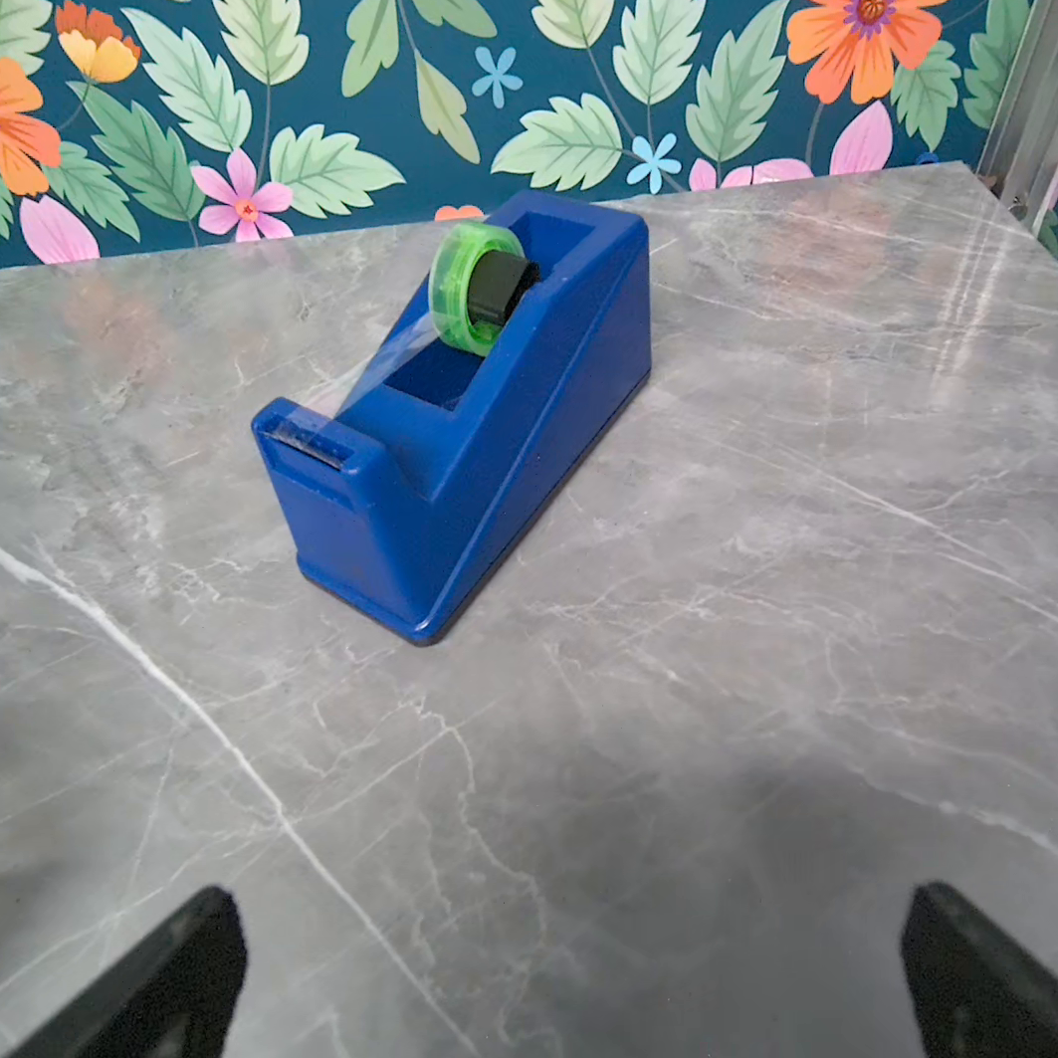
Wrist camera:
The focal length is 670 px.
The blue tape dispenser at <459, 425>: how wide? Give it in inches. approximately 3.0 in
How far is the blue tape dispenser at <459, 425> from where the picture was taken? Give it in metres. approximately 0.200 m
